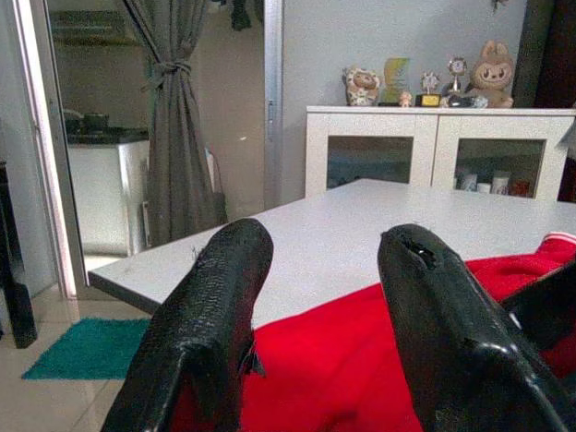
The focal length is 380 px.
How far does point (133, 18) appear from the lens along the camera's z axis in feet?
4.04

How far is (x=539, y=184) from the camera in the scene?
3.452 ft

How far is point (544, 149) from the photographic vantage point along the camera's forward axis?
1.03 m

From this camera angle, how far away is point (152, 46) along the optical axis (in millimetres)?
1264

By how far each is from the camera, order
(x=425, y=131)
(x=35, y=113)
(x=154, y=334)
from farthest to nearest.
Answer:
(x=35, y=113), (x=425, y=131), (x=154, y=334)

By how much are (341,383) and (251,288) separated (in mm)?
152

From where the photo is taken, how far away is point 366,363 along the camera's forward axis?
0.699 ft

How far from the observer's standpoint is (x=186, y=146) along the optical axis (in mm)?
1311

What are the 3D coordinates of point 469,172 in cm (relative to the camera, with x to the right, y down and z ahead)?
(57.7, -13.9, 117.4)

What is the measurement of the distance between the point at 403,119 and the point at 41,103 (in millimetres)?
1398

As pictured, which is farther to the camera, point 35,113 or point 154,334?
point 35,113

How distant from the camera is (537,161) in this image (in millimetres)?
1053

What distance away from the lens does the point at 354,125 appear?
3.428 ft

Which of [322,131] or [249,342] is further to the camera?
[322,131]

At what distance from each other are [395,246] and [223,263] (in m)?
0.04

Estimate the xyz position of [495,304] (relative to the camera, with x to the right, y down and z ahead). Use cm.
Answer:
(3.6, 1.5, 6.4)
